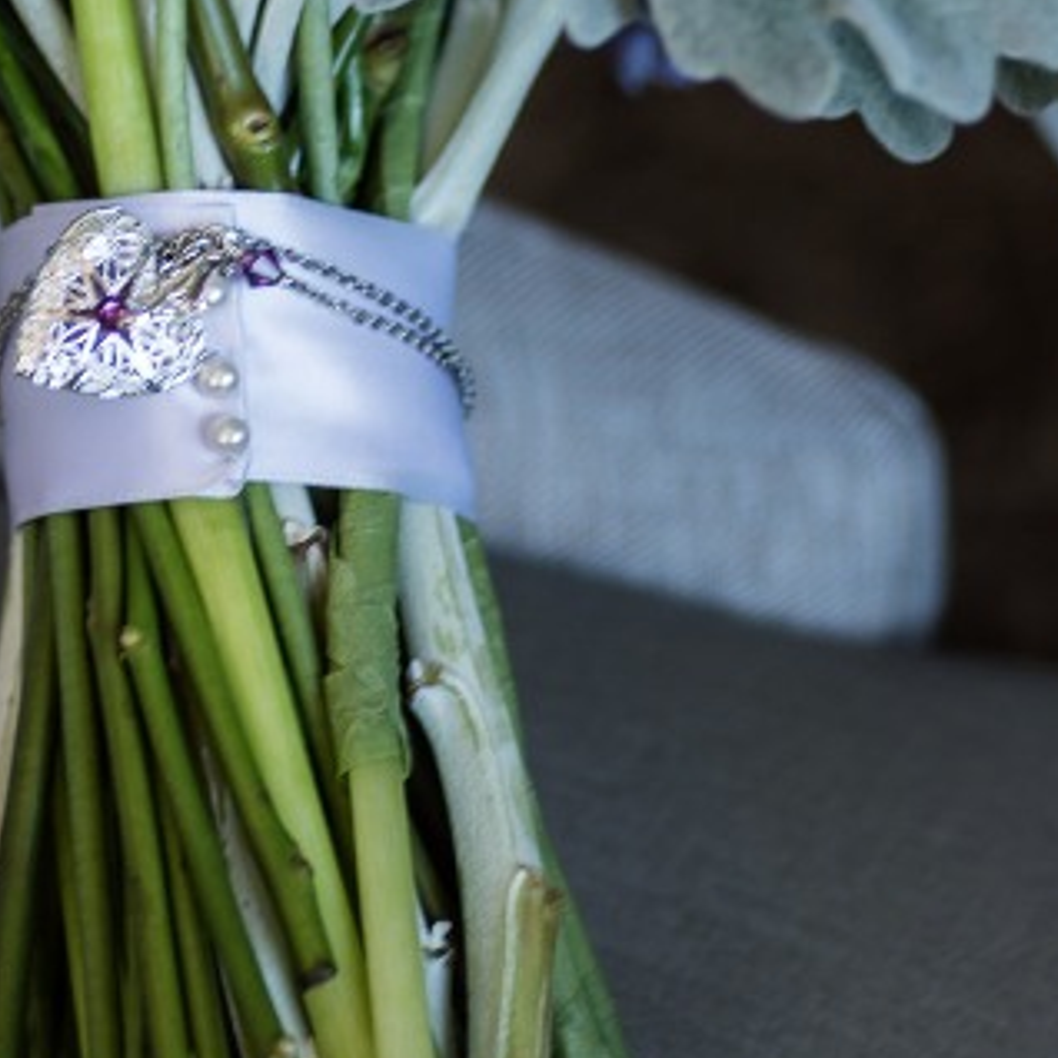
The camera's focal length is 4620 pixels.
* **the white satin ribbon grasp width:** 0.04 m
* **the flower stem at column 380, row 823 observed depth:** 0.56 m
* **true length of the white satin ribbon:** 0.05 m
